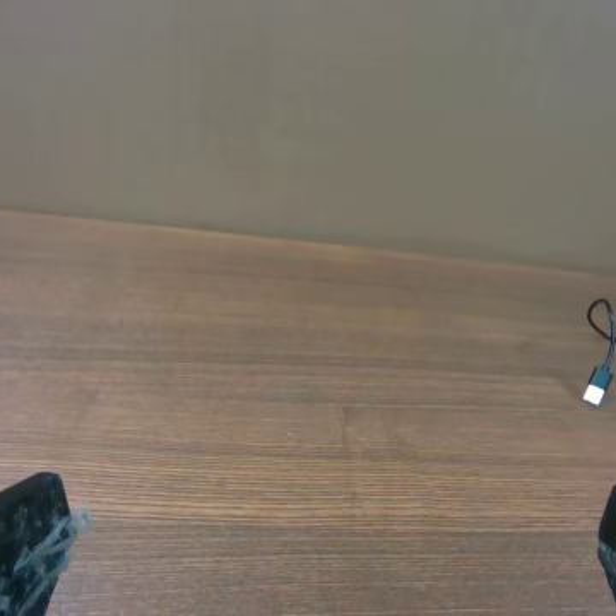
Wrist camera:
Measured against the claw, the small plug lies right.
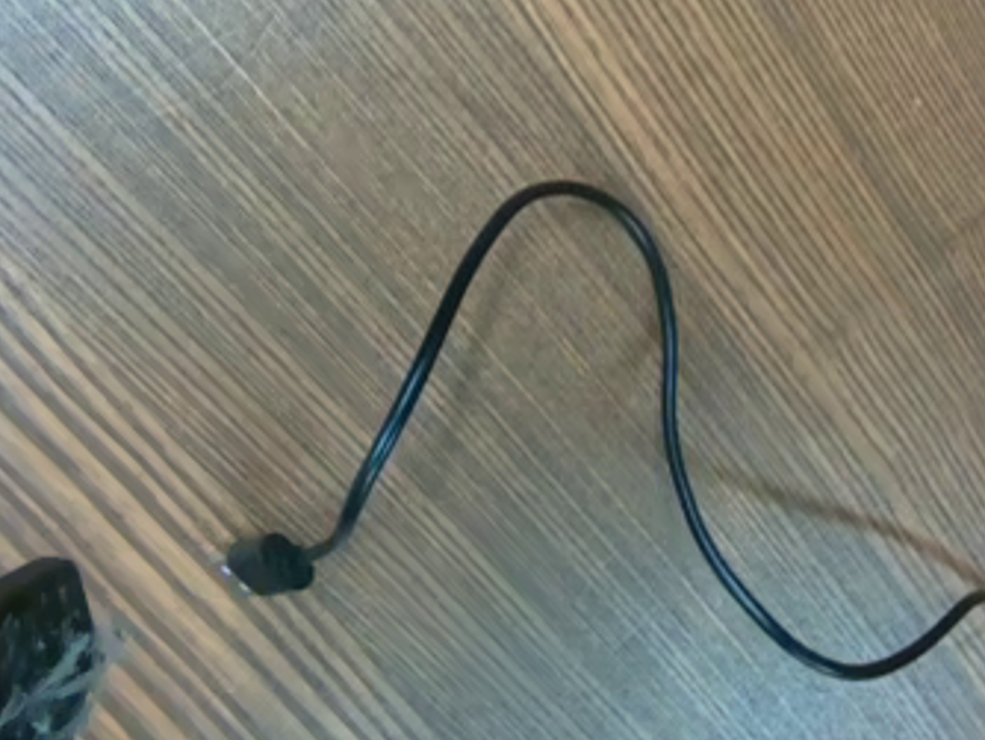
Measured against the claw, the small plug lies left.
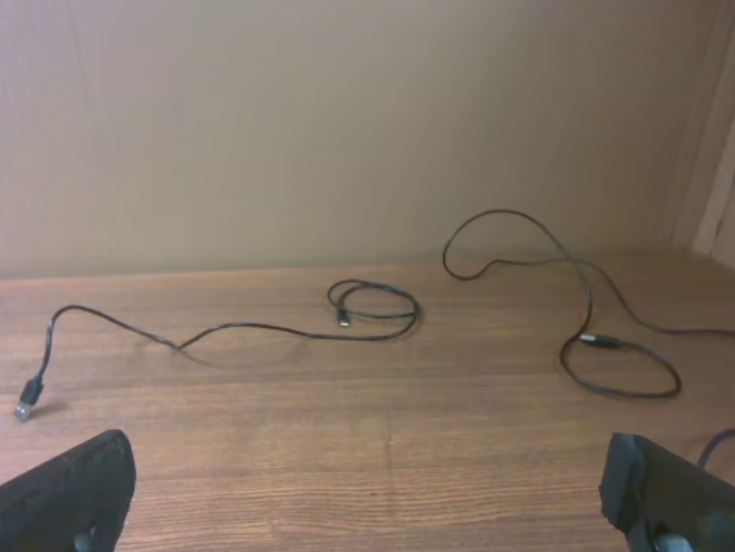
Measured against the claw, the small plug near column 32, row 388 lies left.
